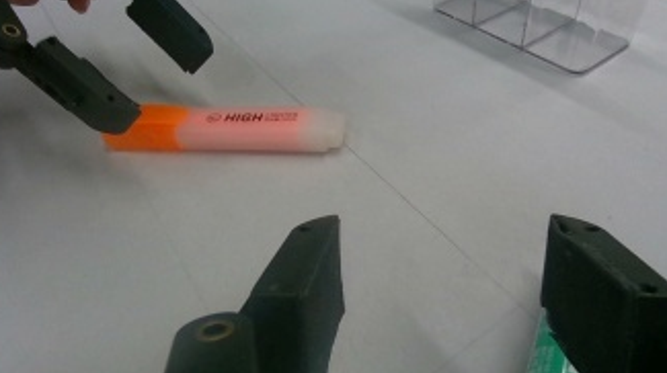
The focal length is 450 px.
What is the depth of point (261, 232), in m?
0.19
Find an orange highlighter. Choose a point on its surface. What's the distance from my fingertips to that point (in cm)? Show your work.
Where the fingertips would meet: pixel (438, 259), depth ≈ 11.2 cm
Orange highlighter: pixel (173, 128), depth ≈ 21.6 cm
Ahead = object depth - fingertip depth = 21.6 - 11.2 = 10.4 cm
Right of the fingertips ≈ -12.0 cm
Down from the fingertips ≈ -5.6 cm
Straight-line distance = √(ahead² + right² + down²) = √(10.4² + (-12.0)² + (-5.6)²) = 16.8 cm
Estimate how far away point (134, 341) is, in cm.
15.7
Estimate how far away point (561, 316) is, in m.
0.09
